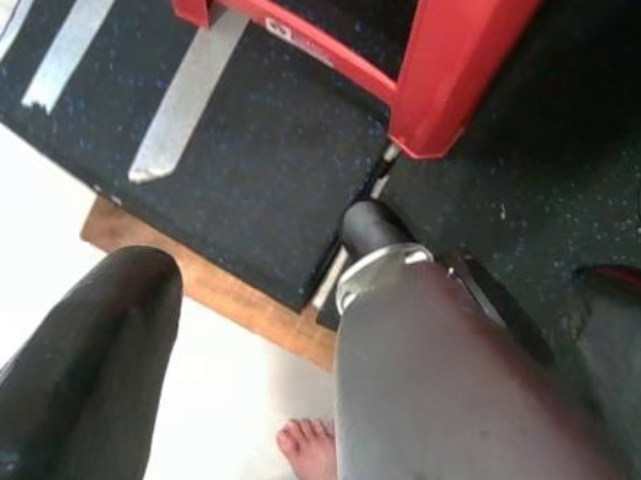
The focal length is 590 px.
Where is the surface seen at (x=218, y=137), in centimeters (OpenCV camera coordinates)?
(-11.2, -11.2, 64.0)

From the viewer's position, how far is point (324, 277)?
26.53 inches

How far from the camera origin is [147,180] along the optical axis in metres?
0.649

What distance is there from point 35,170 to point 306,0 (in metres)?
0.420

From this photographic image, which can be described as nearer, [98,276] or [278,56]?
[98,276]

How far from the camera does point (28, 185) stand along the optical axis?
0.767 meters

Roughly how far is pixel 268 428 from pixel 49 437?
2.564ft

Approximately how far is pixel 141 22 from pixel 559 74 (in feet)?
1.496

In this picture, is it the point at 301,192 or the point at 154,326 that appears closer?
the point at 154,326

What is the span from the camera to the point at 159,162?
0.647 meters

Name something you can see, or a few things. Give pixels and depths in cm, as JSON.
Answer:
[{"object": "speckled black mat", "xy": [218, 118], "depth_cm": 63.8}]

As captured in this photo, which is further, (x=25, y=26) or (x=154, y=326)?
(x=25, y=26)

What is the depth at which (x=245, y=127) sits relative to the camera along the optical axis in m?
0.638

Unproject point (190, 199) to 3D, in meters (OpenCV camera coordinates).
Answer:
(-0.143, -0.045, 0.649)

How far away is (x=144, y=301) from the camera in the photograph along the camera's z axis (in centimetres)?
8.2

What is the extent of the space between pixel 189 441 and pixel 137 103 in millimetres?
456

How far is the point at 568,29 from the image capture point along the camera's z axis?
61.3 cm

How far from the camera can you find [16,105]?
0.665m
